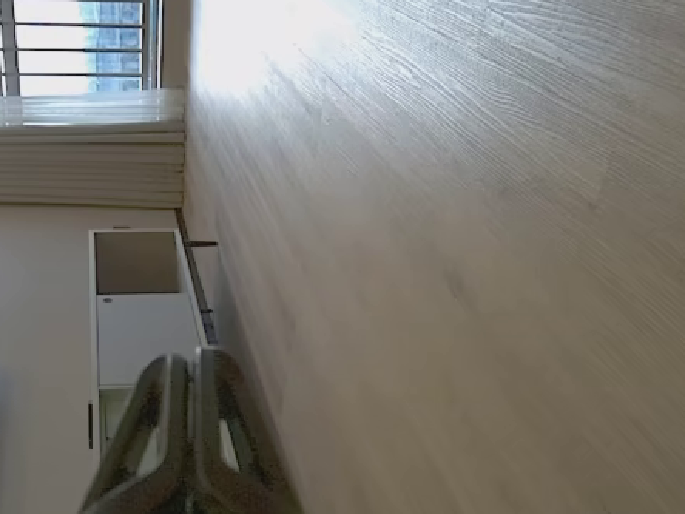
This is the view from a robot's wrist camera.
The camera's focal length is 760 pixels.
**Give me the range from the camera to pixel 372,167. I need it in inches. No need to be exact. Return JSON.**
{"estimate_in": 54}

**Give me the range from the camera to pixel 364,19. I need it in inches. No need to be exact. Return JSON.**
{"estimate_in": 54}

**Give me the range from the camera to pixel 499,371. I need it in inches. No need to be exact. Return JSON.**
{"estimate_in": 39}

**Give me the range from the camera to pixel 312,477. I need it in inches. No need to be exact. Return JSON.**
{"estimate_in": 72}

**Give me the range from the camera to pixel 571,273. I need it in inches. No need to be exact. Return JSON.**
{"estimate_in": 33}

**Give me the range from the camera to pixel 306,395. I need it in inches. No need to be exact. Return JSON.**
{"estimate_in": 72}

